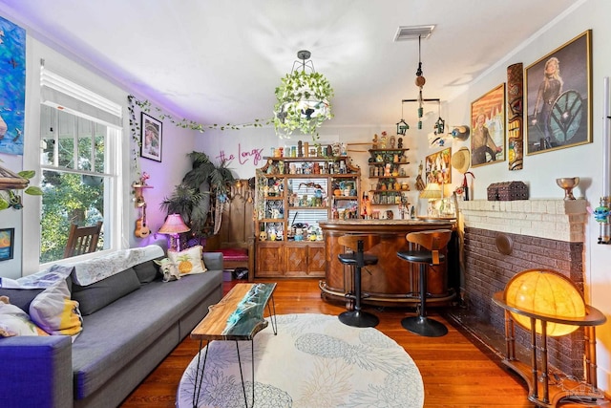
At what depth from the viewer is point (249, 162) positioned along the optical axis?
5.31 metres

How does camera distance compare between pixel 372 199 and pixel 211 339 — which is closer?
pixel 211 339

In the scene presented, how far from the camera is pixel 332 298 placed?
11.6 feet

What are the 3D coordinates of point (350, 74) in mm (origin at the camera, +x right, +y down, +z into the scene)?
(530, -1517, 3119)

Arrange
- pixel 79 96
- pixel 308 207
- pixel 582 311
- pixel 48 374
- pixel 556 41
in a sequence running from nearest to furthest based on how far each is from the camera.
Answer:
pixel 48 374, pixel 582 311, pixel 556 41, pixel 79 96, pixel 308 207

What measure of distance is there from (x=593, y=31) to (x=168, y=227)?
4.74 meters

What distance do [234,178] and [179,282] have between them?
8.73ft

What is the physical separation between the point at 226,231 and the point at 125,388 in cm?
356

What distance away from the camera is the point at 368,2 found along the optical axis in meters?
2.00

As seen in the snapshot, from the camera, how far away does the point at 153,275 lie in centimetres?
312

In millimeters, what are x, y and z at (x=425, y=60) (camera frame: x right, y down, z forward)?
(1282, -1532, 2855)

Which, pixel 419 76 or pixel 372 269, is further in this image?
pixel 372 269

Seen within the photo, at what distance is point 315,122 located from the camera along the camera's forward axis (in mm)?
2848

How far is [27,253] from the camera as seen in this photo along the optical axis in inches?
87.8

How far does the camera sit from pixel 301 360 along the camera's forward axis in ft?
7.44

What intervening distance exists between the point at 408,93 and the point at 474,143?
112 centimetres

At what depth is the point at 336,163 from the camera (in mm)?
5008

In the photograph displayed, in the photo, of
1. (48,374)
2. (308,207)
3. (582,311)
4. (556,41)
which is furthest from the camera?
(308,207)

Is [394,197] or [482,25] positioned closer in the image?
[482,25]

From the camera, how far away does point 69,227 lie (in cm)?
282

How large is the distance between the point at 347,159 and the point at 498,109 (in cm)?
241

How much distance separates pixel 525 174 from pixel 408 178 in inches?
104

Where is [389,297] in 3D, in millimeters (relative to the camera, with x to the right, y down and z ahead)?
(1032, 1143, 3260)
